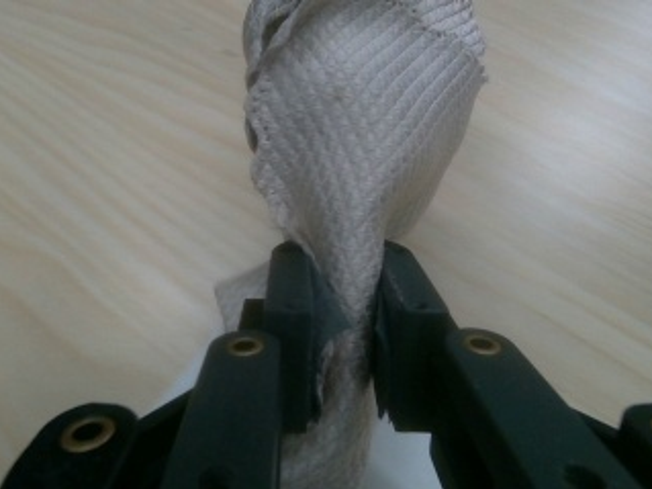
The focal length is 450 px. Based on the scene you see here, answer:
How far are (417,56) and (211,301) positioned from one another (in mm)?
97

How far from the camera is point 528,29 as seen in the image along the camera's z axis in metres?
0.235

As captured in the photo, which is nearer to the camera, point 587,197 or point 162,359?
point 162,359

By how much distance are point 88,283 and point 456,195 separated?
0.449 feet

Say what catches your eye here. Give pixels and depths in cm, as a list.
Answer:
- grey-white cloth (366, 131): 8.6 cm

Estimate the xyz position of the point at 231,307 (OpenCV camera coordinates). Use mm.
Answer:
(-27, 18, 124)

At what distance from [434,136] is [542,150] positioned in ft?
0.386

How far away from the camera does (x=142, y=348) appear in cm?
13.5

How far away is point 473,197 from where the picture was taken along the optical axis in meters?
0.172

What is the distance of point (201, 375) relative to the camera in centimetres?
6.1

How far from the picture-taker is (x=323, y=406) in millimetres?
82

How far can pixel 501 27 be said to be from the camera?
0.773 ft

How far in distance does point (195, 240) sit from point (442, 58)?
0.340 ft

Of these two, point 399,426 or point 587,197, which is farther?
point 587,197

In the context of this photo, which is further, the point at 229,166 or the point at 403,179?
the point at 229,166

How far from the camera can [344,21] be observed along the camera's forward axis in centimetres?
8.7

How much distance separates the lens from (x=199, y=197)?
168 millimetres

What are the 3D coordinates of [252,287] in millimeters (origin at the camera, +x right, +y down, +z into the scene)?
(-22, 13, 131)
